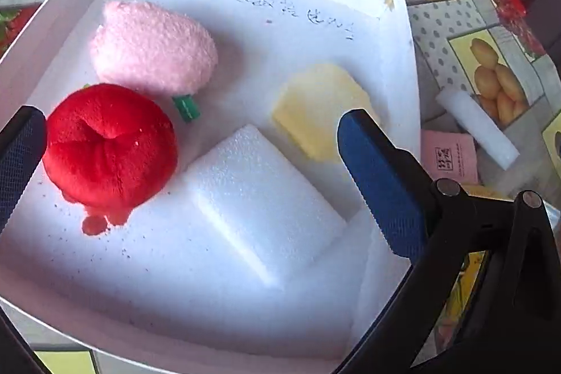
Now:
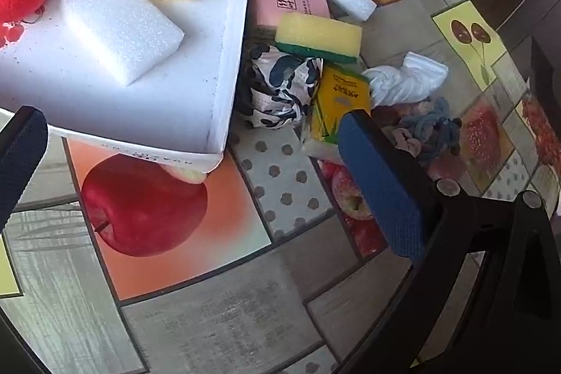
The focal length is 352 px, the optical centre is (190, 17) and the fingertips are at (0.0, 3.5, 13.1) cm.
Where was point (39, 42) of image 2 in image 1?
[157, 228]
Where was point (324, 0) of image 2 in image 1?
[474, 150]
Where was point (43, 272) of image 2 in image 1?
out of view
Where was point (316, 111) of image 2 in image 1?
[457, 295]
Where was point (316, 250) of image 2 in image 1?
out of view
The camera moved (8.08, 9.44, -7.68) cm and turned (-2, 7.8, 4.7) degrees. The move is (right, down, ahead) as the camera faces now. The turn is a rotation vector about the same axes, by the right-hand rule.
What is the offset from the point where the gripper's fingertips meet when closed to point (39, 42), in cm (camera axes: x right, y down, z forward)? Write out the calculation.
In image 1: (157, 228)
Lens distortion: too large to triangulate
Estimated depth ≈ 24.5 cm
Right of the camera ≈ -11.3 cm
Down from the camera ≈ 1.9 cm
Offset = (right, down, depth) − fingertips = (-11.3, 1.9, 24.5) − (0.0, 3.5, 13.1) = (-11.3, -1.6, 11.4) cm
Between the fingers? no
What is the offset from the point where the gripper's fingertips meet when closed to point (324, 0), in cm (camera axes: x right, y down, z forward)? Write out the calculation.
In image 1: (474, 150)
Lens distortion: too large to triangulate
Estimated depth ≈ 30.3 cm
Right of the camera ≈ 12.2 cm
Down from the camera ≈ -1.5 cm
Offset = (right, down, depth) − fingertips = (12.2, -1.5, 30.3) − (0.0, 3.5, 13.1) = (12.2, -5.0, 17.2) cm
Between the fingers? no
